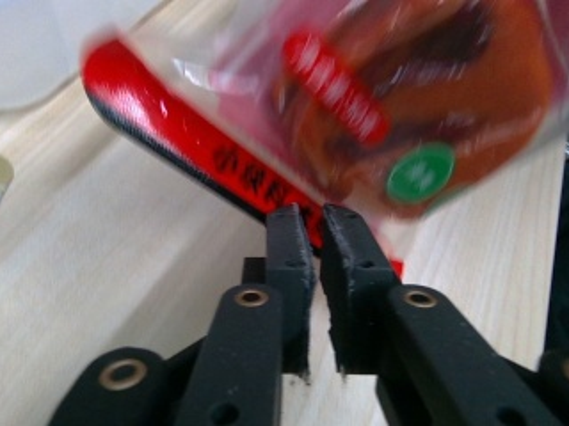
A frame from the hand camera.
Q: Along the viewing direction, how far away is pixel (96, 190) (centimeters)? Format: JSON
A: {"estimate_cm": 13.7}
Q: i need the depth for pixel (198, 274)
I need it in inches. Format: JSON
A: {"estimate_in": 5.3}
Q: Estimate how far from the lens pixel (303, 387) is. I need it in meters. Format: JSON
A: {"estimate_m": 0.128}
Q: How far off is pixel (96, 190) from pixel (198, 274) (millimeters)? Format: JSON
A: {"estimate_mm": 47}
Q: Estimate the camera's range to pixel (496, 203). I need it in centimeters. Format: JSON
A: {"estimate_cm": 18.9}
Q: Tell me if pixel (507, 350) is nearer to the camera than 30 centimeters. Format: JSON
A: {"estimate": true}
